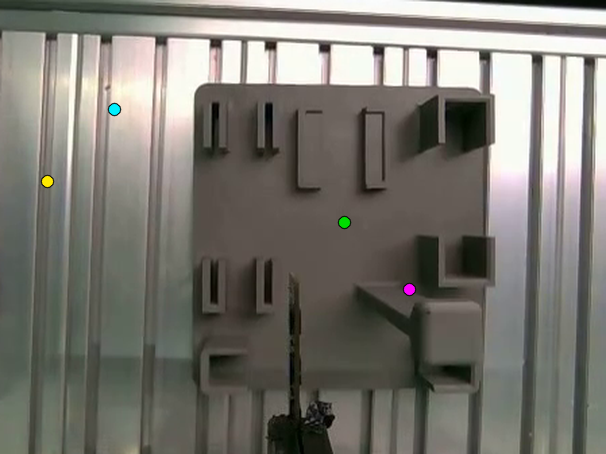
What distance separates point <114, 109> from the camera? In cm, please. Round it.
Approximately 37 centimeters.
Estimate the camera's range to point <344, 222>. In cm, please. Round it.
It's 38 centimeters away.
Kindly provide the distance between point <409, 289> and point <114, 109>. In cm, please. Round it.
approx 25 centimeters
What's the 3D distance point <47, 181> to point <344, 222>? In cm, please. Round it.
Somewhere around 21 centimeters.
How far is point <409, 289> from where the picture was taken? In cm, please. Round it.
About 39 centimeters from the camera.
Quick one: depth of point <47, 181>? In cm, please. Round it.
Its depth is about 36 centimeters.
